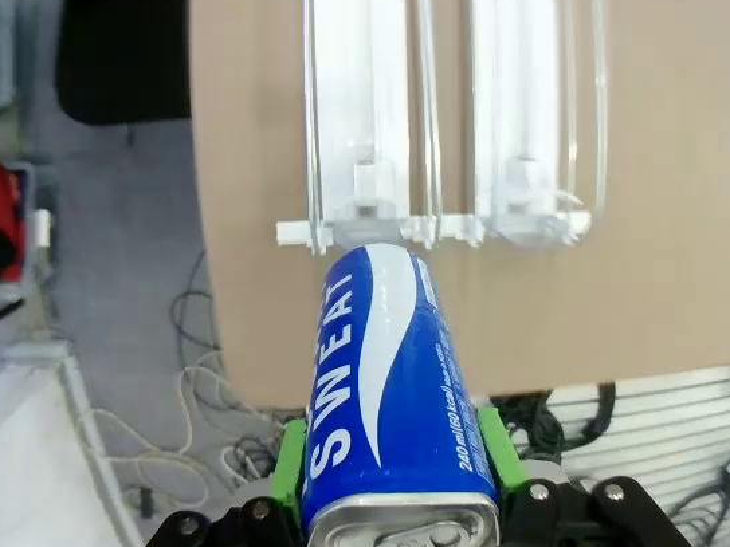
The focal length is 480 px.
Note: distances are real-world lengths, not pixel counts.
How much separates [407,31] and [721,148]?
30.3 cm

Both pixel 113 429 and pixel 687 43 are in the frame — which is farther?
pixel 113 429

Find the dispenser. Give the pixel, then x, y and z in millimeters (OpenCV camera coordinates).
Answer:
(392, 110), at (19, -119, 339)

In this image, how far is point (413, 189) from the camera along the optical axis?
361 mm

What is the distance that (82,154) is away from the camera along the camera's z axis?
4.055ft

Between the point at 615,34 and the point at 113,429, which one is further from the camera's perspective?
the point at 113,429

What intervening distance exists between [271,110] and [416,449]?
0.30 metres

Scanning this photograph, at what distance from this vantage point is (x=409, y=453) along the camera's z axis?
0.10 m

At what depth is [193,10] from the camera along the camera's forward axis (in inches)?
12.55

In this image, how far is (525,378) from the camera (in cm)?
41.5

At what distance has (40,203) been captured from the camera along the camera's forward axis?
4.129 ft

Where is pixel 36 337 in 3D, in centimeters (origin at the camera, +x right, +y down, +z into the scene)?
(-111.3, 19.5, 137.4)

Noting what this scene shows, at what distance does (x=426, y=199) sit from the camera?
363mm

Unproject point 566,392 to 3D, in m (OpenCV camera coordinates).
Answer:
(0.264, 0.153, 0.582)

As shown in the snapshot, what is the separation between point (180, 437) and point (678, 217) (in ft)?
5.05

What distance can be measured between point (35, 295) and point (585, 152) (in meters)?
1.60

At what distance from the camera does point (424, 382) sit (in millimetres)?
126

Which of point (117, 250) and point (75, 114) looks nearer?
point (75, 114)
